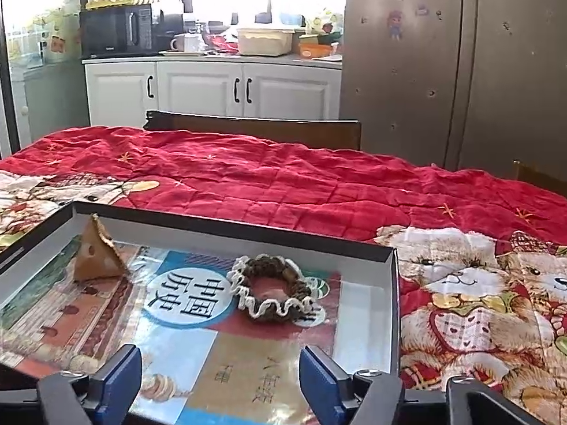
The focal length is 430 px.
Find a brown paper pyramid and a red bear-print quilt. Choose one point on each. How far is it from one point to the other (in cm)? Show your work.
Brown paper pyramid: pixel (96, 256), depth: about 34.9 cm
Red bear-print quilt: pixel (485, 209), depth: about 47.9 cm
Offset across the image: about 44.6 cm
Depth offset = 47.9 - 34.9 = 13.0 cm
Straight-line distance = sqrt(offset across the image^2 + depth offset^2) = sqrt(44.6^2 + 13.0^2) = 46.5 cm
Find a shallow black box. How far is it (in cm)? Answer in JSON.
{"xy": [394, 290], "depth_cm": 30.2}
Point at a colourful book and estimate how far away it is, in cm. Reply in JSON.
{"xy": [179, 336], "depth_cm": 30.5}
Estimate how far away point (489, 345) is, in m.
0.276
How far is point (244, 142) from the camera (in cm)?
67.1
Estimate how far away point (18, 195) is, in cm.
54.7
